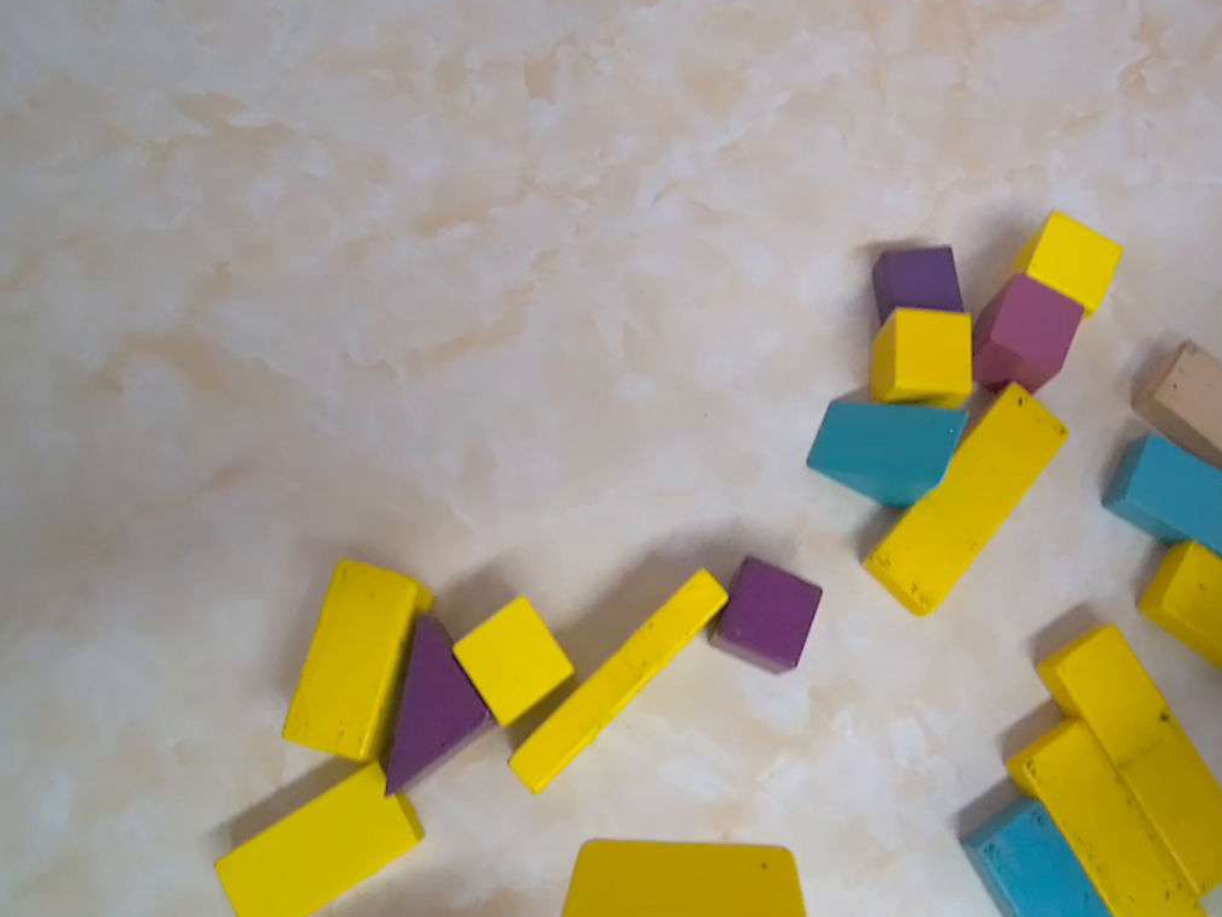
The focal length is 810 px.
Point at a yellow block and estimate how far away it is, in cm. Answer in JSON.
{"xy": [1212, 608], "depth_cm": 30.6}
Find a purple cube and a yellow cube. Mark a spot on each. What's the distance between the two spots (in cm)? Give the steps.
Purple cube: at (771, 603), depth ≈ 27.9 cm
Yellow cube: at (515, 663), depth ≈ 26.9 cm
Difference in the image plane ≈ 8.9 cm
Depth difference = 27.9 − 26.9 = 1.0 cm
Straight-line distance = √(difference in the image plane² + depth difference²) = √(8.9² + 1.0²) = 9.0 cm
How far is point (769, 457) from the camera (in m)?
0.319
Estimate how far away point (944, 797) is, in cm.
30.1
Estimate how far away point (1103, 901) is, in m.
0.286
